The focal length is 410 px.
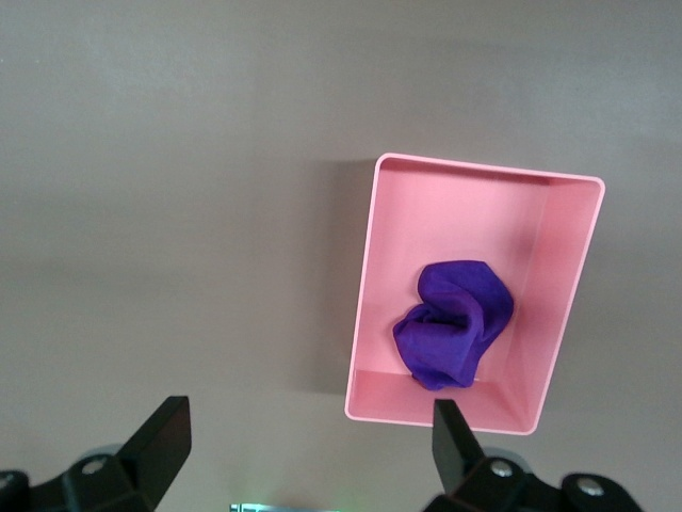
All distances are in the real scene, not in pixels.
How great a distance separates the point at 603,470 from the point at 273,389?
0.541 metres

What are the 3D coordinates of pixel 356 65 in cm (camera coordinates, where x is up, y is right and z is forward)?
(22.8, 1.5, 48.8)

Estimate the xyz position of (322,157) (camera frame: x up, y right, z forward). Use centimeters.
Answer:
(12.6, -2.7, 51.8)

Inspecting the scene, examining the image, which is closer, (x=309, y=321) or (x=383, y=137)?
(x=383, y=137)

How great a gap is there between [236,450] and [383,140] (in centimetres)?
51.9

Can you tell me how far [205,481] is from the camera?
2.186 ft

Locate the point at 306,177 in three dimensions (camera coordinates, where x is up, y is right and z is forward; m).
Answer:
(0.102, -0.047, 0.525)

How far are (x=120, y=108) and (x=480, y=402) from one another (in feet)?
1.976

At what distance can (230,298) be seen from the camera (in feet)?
1.879

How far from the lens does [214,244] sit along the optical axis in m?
0.551

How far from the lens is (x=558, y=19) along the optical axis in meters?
0.473

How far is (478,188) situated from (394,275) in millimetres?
158

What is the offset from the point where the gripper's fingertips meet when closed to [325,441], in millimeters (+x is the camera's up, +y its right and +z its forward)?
(-226, -18, 477)

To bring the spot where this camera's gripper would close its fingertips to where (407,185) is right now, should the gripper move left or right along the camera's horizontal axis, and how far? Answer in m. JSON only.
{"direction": "right", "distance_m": 0.092}

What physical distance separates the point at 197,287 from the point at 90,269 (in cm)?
14.9

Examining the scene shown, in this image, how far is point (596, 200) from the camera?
1.423 ft

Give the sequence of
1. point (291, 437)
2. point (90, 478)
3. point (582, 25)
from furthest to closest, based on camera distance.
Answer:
point (291, 437) > point (582, 25) > point (90, 478)

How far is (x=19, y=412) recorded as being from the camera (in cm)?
62.9

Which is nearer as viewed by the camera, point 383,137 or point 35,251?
point 383,137

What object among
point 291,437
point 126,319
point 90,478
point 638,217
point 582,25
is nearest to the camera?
point 90,478

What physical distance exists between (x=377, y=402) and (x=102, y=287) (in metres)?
0.409

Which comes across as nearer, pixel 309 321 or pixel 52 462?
pixel 309 321

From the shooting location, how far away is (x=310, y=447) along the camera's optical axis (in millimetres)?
645

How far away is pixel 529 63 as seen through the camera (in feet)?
1.594

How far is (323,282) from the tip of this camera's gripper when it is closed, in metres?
0.403

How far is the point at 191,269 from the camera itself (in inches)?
22.09

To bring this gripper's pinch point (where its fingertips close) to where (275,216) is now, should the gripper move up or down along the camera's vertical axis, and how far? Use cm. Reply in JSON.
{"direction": "up", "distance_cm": 11.4}
